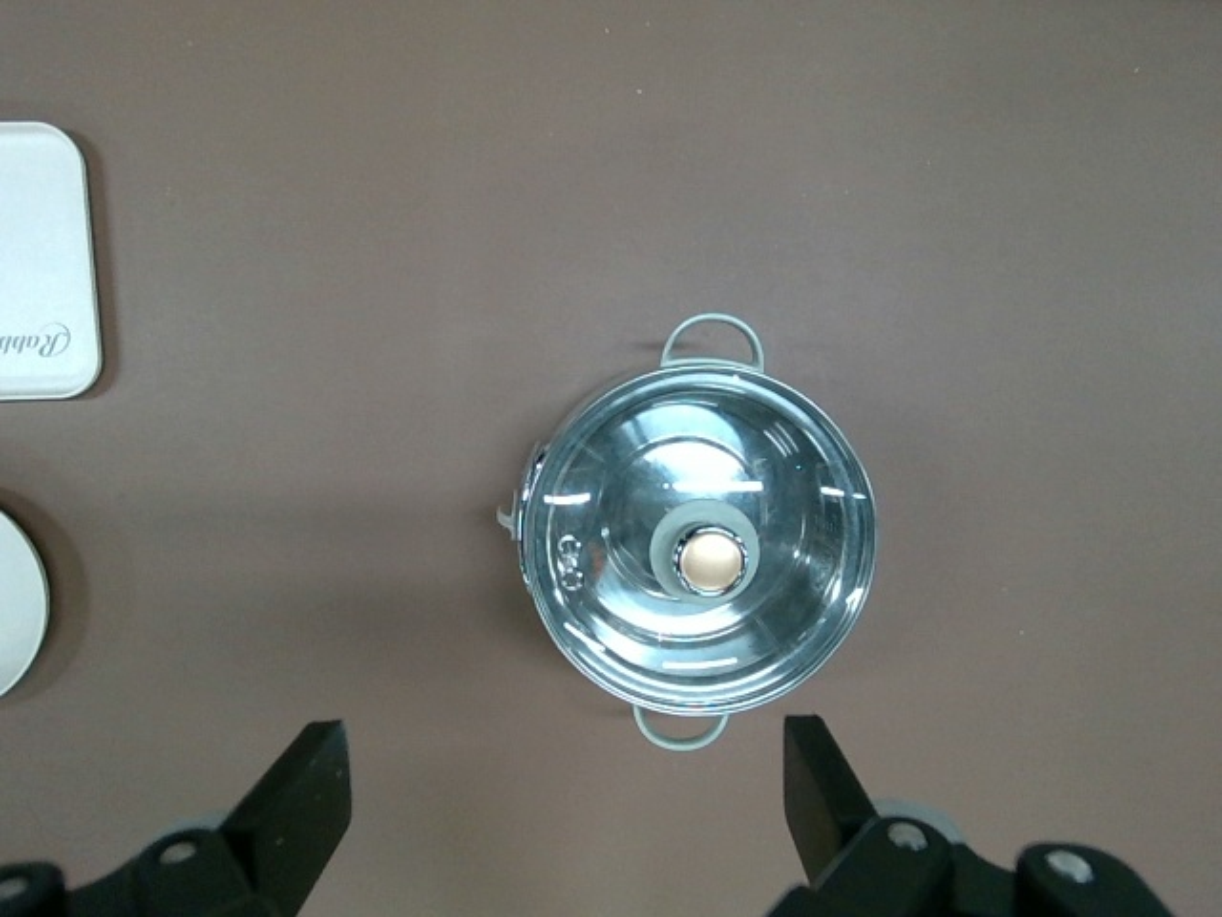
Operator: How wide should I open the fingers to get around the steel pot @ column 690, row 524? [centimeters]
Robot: 23.8cm
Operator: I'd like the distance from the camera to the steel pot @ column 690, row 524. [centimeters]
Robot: 45.8cm
